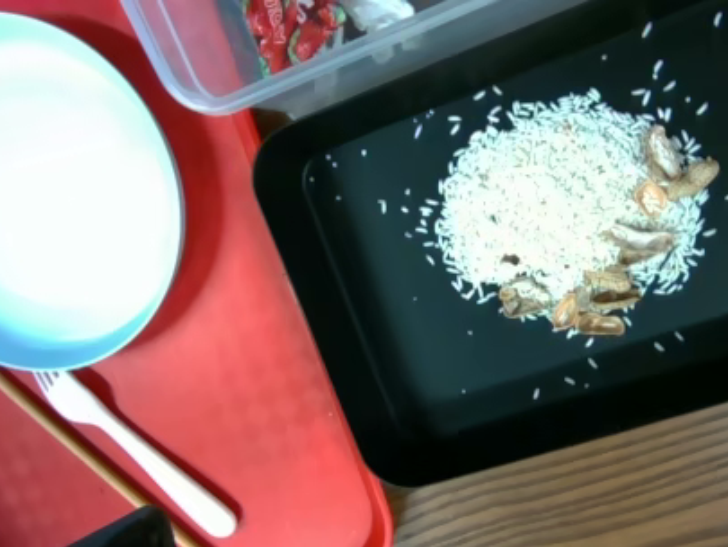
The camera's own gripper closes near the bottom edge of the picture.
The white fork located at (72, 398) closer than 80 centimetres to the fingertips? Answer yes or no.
Yes.
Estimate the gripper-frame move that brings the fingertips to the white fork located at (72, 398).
Left: 22.6 centimetres, down: 11.1 centimetres, forward: 21.9 centimetres.
